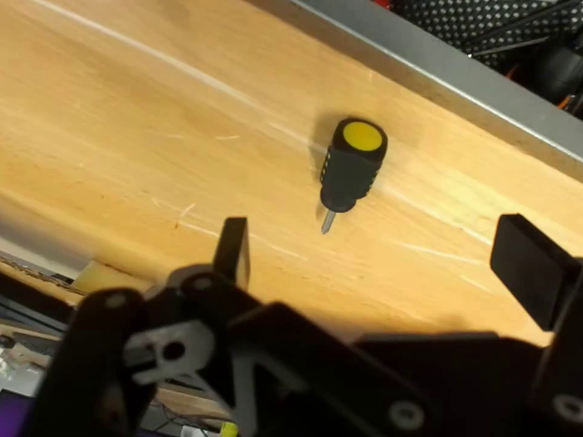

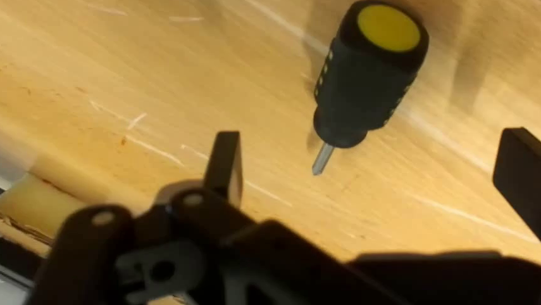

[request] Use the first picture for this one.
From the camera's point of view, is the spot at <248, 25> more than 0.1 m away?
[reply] Yes
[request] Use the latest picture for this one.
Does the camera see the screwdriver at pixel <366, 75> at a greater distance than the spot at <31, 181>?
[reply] No
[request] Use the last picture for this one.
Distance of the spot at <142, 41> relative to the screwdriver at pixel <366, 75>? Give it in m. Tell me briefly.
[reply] About 0.126 m.
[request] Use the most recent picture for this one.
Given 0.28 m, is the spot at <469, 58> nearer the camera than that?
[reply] Yes
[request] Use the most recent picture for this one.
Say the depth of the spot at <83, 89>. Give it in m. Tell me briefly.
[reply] Depth: 0.281 m.
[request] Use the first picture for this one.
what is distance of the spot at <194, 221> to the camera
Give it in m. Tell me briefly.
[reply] Looks like 0.381 m.
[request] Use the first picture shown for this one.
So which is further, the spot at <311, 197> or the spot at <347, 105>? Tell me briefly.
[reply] It would be the spot at <311, 197>.
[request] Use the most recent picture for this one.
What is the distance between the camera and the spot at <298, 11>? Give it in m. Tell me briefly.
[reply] 0.175 m, roughly.
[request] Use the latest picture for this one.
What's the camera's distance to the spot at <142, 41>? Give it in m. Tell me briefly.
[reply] Around 0.226 m.
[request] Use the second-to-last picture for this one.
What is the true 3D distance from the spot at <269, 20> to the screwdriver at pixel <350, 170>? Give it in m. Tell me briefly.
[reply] About 0.086 m, straight-line.
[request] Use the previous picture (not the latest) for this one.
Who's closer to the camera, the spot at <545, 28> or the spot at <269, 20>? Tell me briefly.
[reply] The spot at <269, 20>, it seems.
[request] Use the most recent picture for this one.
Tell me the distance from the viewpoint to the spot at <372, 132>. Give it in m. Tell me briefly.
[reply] I'd say 0.213 m.
